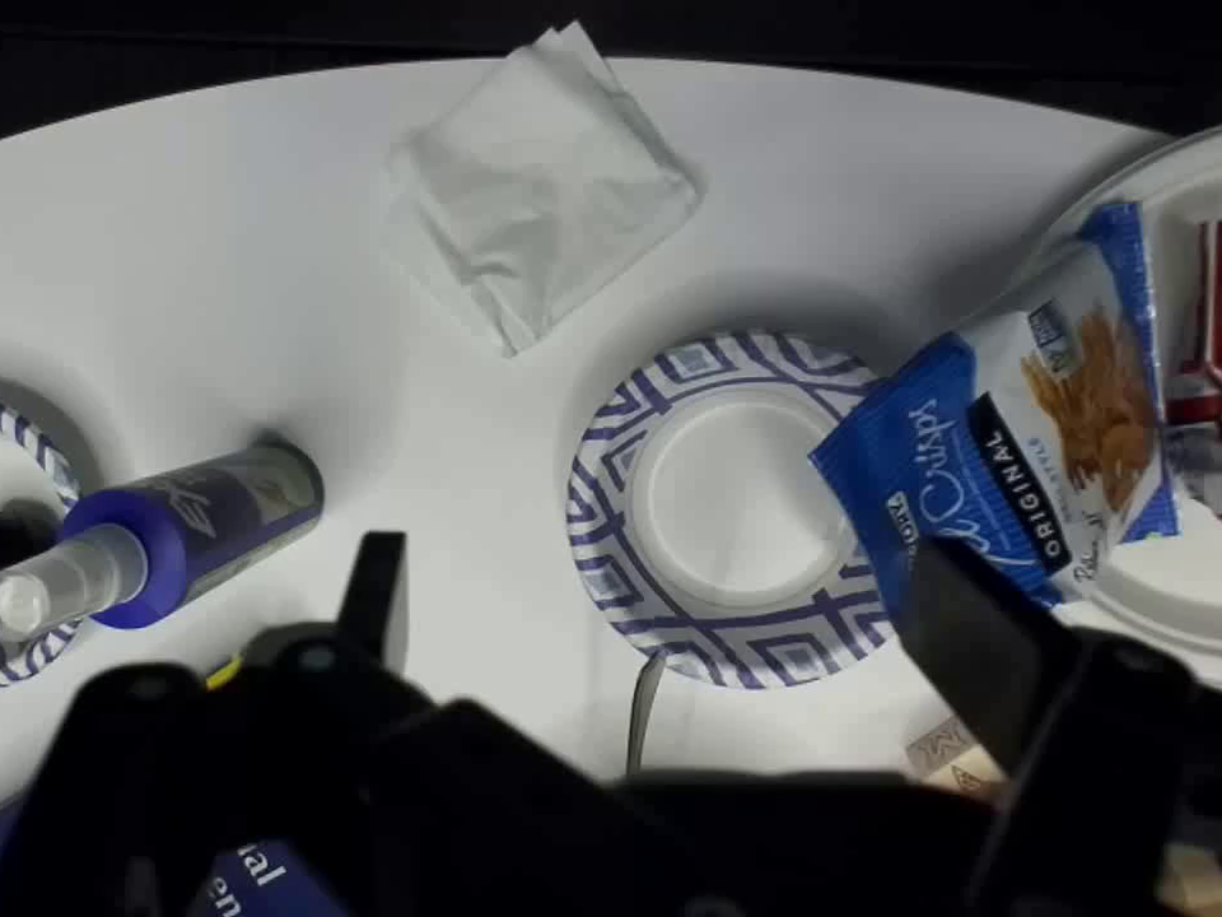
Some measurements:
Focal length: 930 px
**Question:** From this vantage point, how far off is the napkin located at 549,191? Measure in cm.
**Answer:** 41.3

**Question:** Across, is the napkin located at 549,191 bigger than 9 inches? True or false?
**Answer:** False.

